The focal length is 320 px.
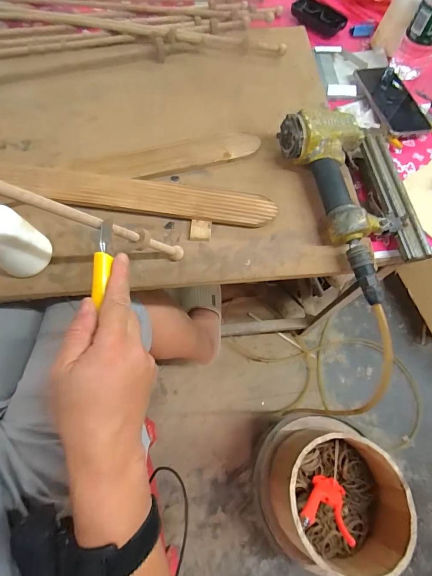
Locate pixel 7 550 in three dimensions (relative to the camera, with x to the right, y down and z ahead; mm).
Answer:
(-189, 234, 312)

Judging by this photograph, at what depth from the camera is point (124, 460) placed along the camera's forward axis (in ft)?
0.891

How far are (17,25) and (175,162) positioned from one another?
16.30 inches

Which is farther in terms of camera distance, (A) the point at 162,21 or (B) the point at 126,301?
(A) the point at 162,21

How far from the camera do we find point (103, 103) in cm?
51.7

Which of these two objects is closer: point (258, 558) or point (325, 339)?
point (258, 558)

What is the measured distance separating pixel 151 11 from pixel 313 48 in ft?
1.041

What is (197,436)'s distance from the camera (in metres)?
0.936

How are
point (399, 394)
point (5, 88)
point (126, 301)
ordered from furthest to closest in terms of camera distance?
point (399, 394) > point (5, 88) > point (126, 301)

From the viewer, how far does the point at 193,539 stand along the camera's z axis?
0.855 metres

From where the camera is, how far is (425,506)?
0.907 metres

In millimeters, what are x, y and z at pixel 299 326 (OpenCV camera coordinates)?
(232, 99, 919)

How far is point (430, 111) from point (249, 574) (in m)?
1.063

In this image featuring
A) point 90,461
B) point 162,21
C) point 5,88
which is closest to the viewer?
point 90,461

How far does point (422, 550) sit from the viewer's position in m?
0.868

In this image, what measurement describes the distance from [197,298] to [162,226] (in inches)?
16.64

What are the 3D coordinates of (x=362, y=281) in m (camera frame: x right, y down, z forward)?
(0.182, -0.011, 0.404)

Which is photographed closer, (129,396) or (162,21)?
(129,396)

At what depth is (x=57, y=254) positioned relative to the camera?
42.9 centimetres

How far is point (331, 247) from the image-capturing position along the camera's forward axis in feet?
1.461

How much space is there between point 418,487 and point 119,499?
3.178 feet

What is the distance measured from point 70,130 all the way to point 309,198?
0.387 meters

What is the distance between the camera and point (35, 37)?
529mm
